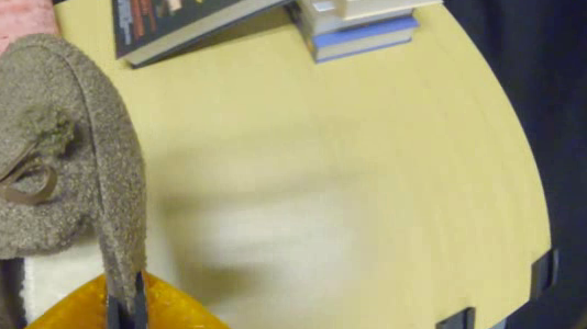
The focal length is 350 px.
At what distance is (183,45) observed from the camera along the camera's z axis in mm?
431

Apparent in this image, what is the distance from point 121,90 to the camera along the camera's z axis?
0.441m

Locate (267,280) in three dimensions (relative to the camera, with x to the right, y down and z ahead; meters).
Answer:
(-0.018, 0.146, 0.377)

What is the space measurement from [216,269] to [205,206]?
0.086m

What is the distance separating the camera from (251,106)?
45.1 centimetres

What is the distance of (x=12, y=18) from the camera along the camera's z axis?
0.330 meters

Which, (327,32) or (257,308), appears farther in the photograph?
(327,32)

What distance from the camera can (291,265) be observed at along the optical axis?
1.262 feet

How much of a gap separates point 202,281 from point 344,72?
0.350 meters

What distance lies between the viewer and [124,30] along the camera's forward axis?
423 mm

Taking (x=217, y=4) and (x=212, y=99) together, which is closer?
(x=217, y=4)

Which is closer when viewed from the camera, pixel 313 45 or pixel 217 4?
pixel 217 4

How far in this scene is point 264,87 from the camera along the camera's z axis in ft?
1.511

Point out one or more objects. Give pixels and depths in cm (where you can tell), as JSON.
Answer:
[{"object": "table", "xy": [330, 190], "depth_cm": 42.2}, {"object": "shoe", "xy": [55, 156]}, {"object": "watermelon toy", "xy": [6, 20], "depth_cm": 32.1}]

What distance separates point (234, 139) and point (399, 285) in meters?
0.294

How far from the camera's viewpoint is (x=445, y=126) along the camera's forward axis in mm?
468

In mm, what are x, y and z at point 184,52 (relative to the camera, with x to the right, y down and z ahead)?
(-150, -186, 467)

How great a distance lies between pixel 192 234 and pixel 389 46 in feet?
1.308
